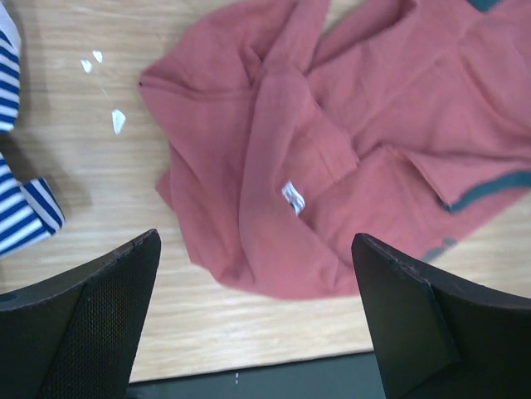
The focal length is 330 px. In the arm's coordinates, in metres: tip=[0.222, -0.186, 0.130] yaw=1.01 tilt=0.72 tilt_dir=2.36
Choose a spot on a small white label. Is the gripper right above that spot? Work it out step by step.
Small white label: pixel (292, 195)
Spot straight below the gripper: (234, 202)
Error right in the picture: about 0.046 m
Error up in the picture: about 0.003 m
Picture right, in the arm's axes = (cos(yaw), sin(yaw)) = (cos(1.01), sin(1.01)) = (0.532, 0.847)
Picture up, in the arm's axes = (-sin(yaw), cos(yaw)) = (-0.847, 0.532)
Move = error right * picture right + error up * picture up = 0.046 * (0.532, 0.847) + 0.003 * (-0.847, 0.532) = (0.022, 0.041) m
Goal = tip + move = (0.222, -0.186) + (0.022, 0.041) = (0.244, -0.145) m
Distance to move = sqrt(0.022^2 + 0.041^2) = 0.047 m
Lined up (within 0.02 m)? 0.047 >= 0.02, so no
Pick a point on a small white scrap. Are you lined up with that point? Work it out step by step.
Small white scrap: pixel (119, 118)
Spot straight below the gripper: (234, 202)
Error right in the picture: about -0.082 m
Error up in the picture: about 0.062 m
Picture right, in the arm's axes = (cos(yaw), sin(yaw)) = (cos(1.01), sin(1.01)) = (0.532, 0.847)
Picture up, in the arm's axes = (-sin(yaw), cos(yaw)) = (-0.847, 0.532)
Move = error right * picture right + error up * picture up = -0.082 * (0.532, 0.847) + 0.062 * (-0.847, 0.532) = (-0.096, -0.036) m
Goal = tip + move = (0.222, -0.186) + (-0.096, -0.036) = (0.126, -0.222) m
Distance to move = sqrt((-0.096)^2 + (-0.036)^2) = 0.103 m
Lined up (within 0.02 m)? 0.103 >= 0.02, so no
